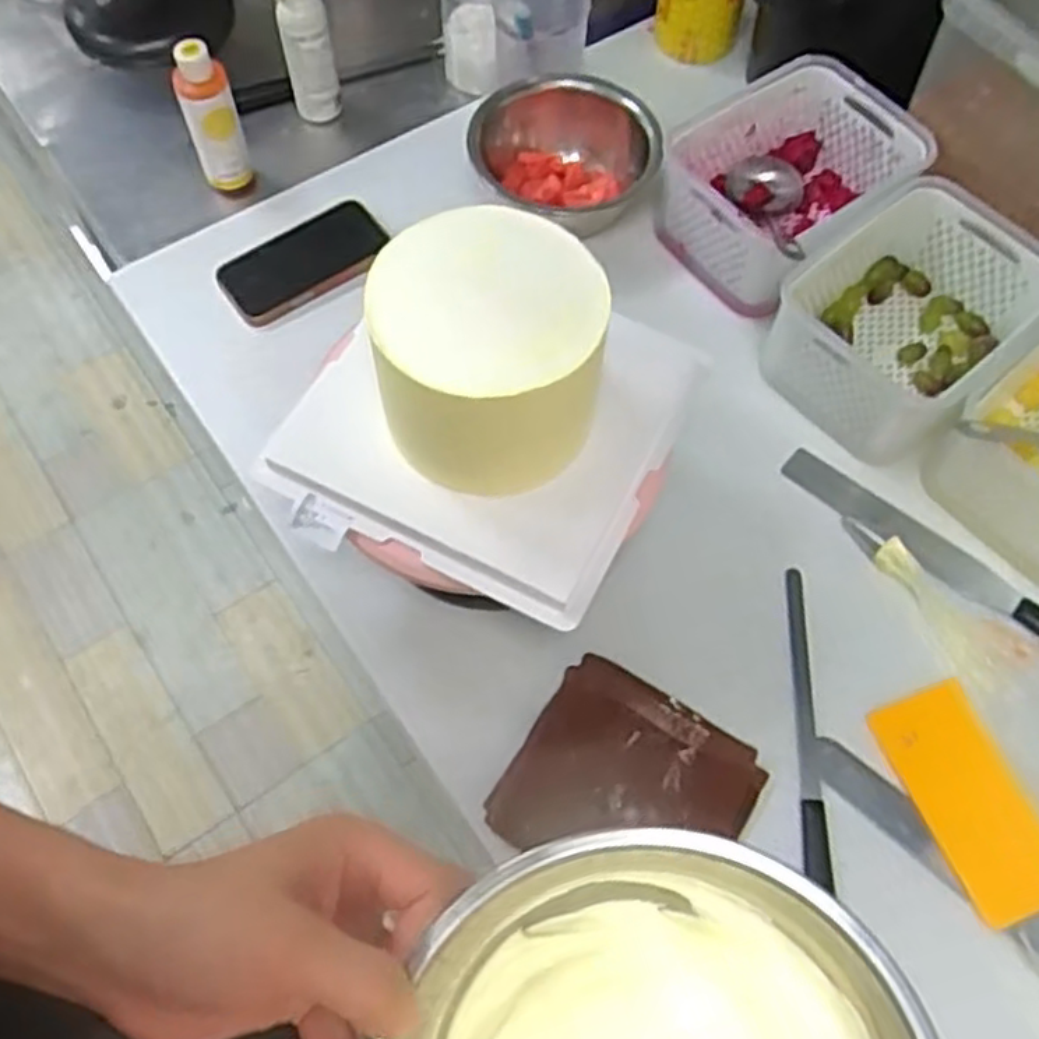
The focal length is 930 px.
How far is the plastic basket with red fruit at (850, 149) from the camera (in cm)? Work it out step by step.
Endpoints: (682, 265), (873, 87)
Actual span ~ 23.2 cm
Span in pixels = sqrt((873 - 682)**2 + (265 - 87)**2) = 261 px
Distance from the camera = focal length * actual span / span in pixels = 930 * 23.2 / 261 = 82.7 cm
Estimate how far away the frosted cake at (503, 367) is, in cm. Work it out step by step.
Endpoints: (486, 205), (486, 496)
Actual span ~ 17.2 cm
Span in pixels = 496 - 205 = 291 px
Distance from the camera = focal length * actual span / span in pixels = 930 * 17.2 / 291 = 55.0 cm
